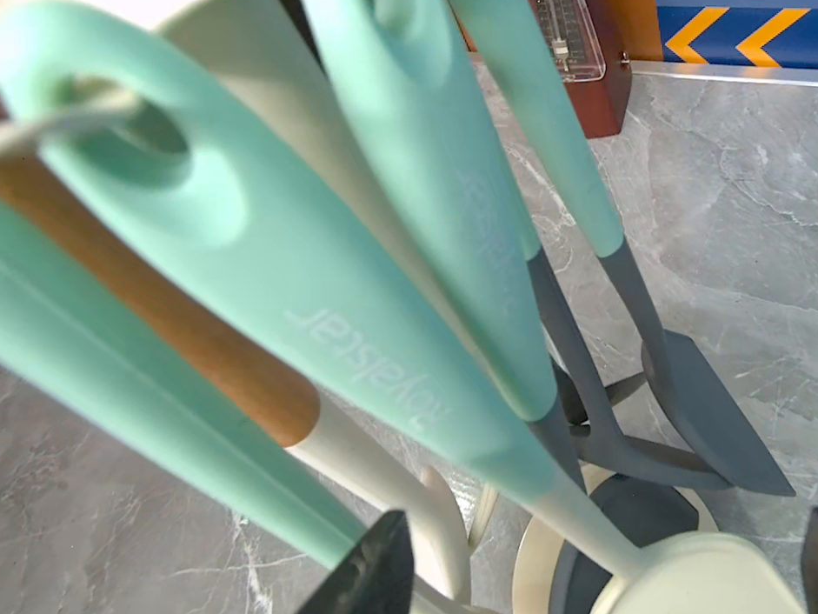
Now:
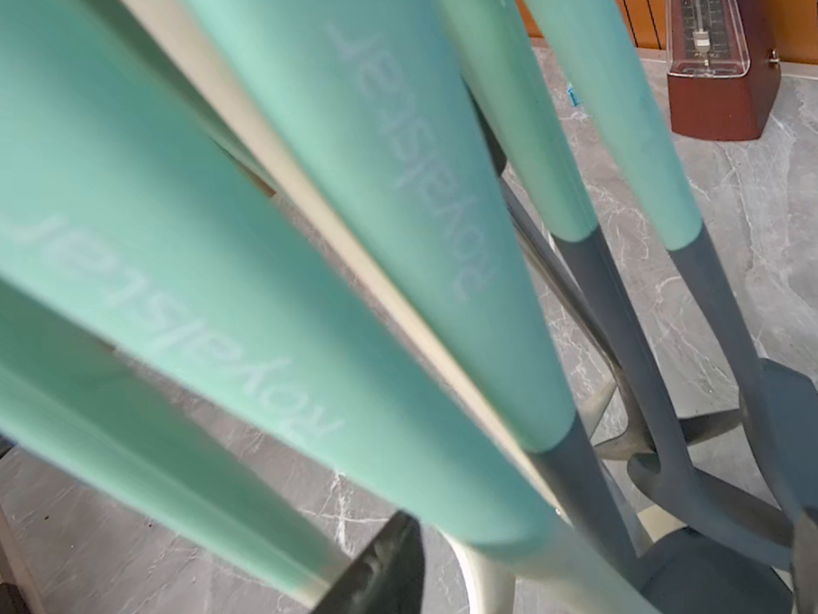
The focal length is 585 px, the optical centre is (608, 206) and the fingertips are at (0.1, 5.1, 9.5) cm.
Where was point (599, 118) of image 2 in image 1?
[555, 177]
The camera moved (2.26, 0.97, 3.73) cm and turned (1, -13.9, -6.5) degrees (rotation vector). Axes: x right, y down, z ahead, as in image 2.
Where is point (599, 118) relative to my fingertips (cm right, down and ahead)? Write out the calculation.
In image 1: (555, 177)
Lens distortion: small
With the camera's turn undone = (555, 177) rotated by (-1, 13.9, 6.5) degrees = (701, 189)
Disparity in x = 701 - 599 = 102 px
Pixels from centre = 701 - 608 = 93 px
Depth = (focal length * move right - pixels from centre * move ahead) / disparity = (585 * 2.26 - 93 * 3.73) / 102 = (1322.1 - 346.89) / 102 = 975.21 / 102 = 9.6 cm
Right of the camera = (x - centre x) * depth / focal length = (599 - 608) * 9.6 / 585 = -0.1 cm
Down from the camera = (y - centre y) * depth / focal length = (118 - 206) * 9.6 / 585 = -1.4 cm
From the fingertips = (right, down, depth) - fingertips = (-0.1, -1.4, 9.6) - (0.1, 5.1, 9.5) = (-0.2, -6.5, 0.1) cm
Would the fingertips close on that exact spot? no
